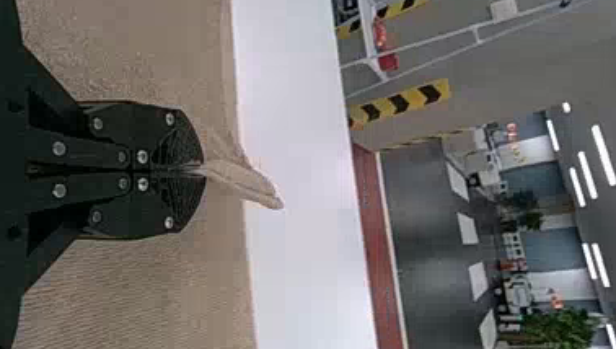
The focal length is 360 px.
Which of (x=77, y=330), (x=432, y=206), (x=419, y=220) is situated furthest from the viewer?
(x=432, y=206)

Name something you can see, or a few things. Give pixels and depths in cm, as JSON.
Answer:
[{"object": "towel", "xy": [119, 299], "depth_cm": 20.2}]

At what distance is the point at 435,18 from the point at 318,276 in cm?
212.9

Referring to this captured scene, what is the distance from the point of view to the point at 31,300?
168 mm

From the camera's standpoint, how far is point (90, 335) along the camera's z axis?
0.19 metres

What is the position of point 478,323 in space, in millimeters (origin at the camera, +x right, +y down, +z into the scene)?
(2763, 2418, 5630)

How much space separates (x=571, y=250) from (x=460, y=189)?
772.9cm

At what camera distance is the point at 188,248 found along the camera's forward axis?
0.819ft

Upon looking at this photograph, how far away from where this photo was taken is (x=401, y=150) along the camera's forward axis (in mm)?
4009

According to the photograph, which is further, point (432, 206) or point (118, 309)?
point (432, 206)

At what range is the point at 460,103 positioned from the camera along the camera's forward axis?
85.12 inches

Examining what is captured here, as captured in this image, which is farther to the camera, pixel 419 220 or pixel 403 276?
pixel 419 220

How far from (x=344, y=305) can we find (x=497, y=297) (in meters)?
9.25

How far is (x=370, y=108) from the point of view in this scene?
87.90 inches

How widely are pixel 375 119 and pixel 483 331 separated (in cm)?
527.4

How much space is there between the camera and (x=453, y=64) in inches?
77.64

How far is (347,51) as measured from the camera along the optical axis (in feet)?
7.79

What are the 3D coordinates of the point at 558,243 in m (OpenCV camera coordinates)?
(8.680, 2.404, 11.858)
